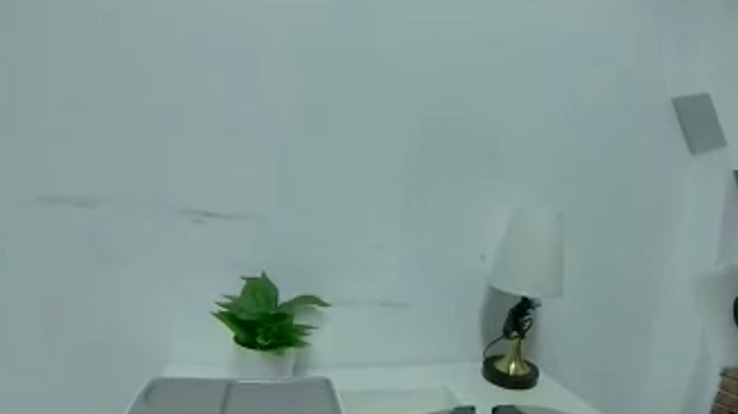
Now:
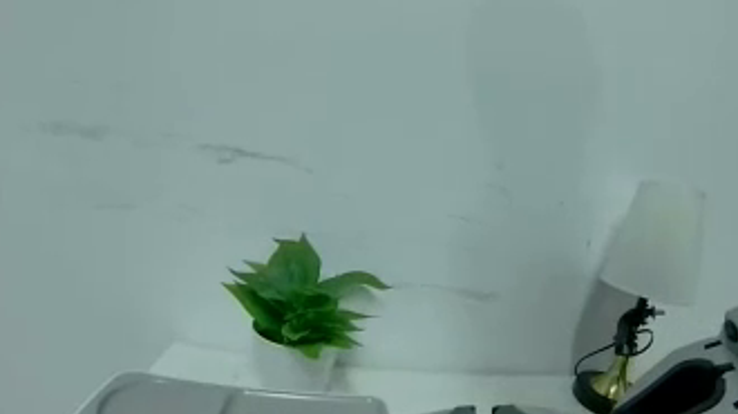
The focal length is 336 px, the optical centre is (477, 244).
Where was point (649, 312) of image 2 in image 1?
[530, 305]
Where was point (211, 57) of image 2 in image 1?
[178, 140]
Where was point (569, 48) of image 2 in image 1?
[453, 109]
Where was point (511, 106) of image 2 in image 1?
[409, 161]
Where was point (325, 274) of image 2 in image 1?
[282, 299]
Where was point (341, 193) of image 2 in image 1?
[286, 238]
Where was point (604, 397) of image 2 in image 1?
[507, 374]
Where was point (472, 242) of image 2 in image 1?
[388, 265]
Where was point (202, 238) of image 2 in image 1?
[184, 280]
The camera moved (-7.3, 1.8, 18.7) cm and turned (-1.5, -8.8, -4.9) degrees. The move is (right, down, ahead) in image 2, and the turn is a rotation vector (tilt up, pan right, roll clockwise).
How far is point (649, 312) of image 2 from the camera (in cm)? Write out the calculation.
Match in image 1: (530, 305)
Lens distortion: too large to triangulate
Depth ≈ 52.4 cm
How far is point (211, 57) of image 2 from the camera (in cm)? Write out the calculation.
Match in image 1: (178, 140)
Lens distortion: too large to triangulate
Depth ≈ 36.2 cm
